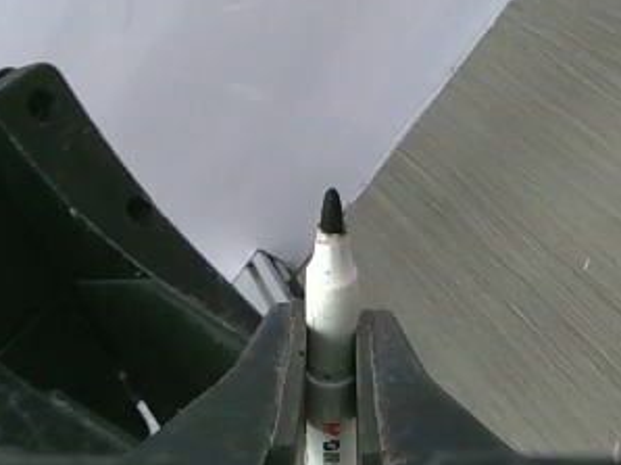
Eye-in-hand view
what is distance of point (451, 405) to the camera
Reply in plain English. The camera sees point (451, 405) at a depth of 0.095 metres.
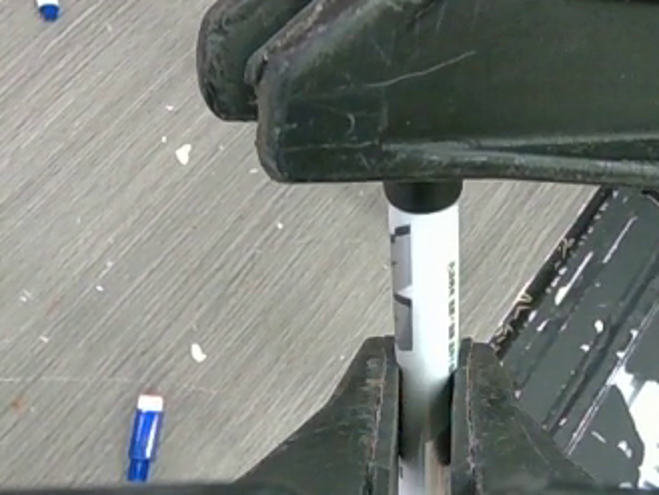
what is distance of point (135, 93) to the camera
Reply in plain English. The camera sees point (135, 93) at a depth of 0.435 metres.
